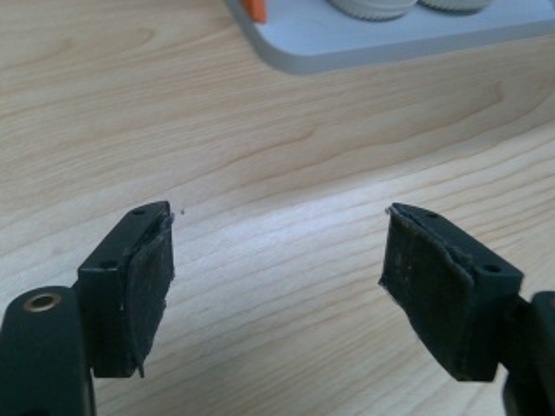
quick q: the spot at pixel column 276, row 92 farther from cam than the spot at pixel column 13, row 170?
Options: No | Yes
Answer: Yes
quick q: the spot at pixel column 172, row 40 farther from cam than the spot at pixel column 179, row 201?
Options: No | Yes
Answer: Yes
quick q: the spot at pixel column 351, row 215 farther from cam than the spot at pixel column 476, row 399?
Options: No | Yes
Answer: Yes
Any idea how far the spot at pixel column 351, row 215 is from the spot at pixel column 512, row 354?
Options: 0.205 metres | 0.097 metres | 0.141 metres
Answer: 0.097 metres
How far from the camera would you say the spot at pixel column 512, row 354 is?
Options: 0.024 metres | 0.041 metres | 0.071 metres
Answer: 0.071 metres
